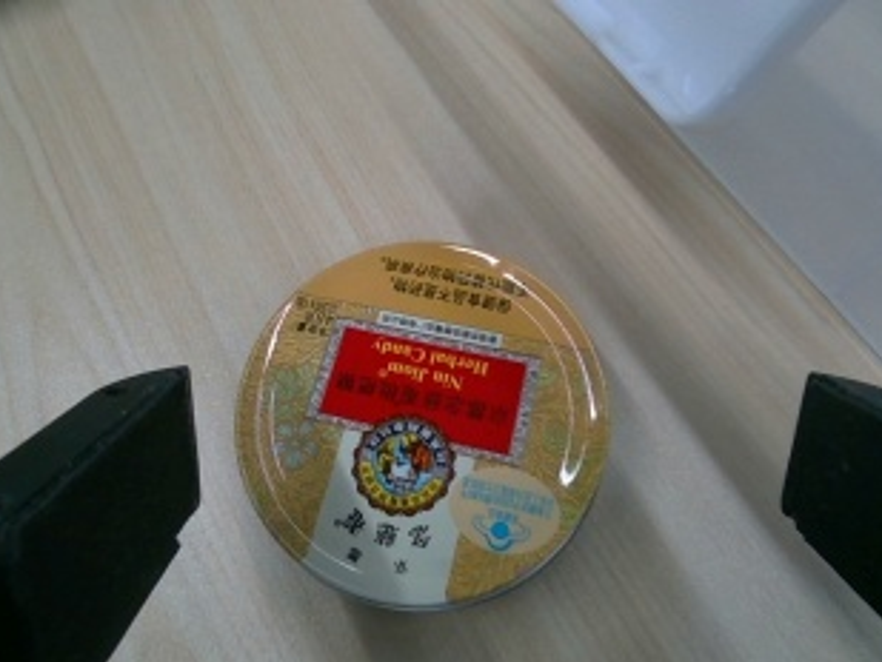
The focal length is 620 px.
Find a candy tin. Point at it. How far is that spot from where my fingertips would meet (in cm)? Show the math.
Where the fingertips would meet: at (476, 378), depth: about 11.2 cm
Candy tin: at (421, 420), depth: about 11.5 cm
Forward = object depth - fingertip depth = 11.5 - 11.2 = 0.3 cm
Right of the fingertips: about -1.0 cm
Down from the fingertips: about 0.8 cm
Distance = sqrt(forward^2 + right^2 + down^2) = sqrt(0.3^2 + (-1.0)^2 + 0.8^2) = 1.3 cm
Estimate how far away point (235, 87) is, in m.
0.178
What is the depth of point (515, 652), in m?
0.120
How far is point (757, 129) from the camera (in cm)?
16.3
